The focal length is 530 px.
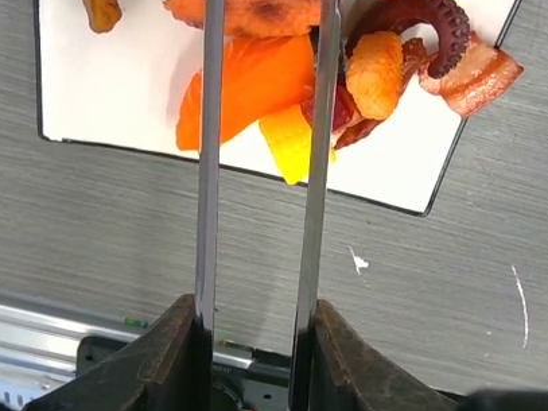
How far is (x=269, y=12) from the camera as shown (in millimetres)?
212

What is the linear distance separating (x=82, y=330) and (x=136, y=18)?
242mm

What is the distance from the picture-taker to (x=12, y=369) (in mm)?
411

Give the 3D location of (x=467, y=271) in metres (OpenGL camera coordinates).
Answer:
(0.125, -0.043, -0.341)

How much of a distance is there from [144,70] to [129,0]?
32mm

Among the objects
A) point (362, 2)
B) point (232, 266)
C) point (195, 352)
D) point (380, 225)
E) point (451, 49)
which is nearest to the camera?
point (195, 352)

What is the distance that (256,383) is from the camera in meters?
0.402

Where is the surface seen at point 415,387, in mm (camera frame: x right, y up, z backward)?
(22, -29, -82)

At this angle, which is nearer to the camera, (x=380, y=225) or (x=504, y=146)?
(x=504, y=146)

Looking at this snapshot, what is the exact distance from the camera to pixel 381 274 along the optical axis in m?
0.346

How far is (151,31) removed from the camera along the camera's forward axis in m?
0.248

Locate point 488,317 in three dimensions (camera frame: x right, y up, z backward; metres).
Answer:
(0.147, -0.077, -0.362)

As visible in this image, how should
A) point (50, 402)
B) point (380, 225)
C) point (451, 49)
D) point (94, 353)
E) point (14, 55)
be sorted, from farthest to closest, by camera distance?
point (94, 353) → point (380, 225) → point (14, 55) → point (451, 49) → point (50, 402)

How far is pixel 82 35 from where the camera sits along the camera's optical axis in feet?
0.817

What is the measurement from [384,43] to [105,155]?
0.171 meters

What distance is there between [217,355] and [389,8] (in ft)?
0.896

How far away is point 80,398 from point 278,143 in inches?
7.48

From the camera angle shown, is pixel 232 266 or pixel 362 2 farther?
pixel 232 266

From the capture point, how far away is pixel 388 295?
0.356 meters

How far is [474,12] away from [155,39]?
5.70 inches

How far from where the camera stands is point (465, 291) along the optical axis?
13.80 inches

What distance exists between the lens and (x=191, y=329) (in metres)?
0.114

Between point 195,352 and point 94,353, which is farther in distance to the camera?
point 94,353
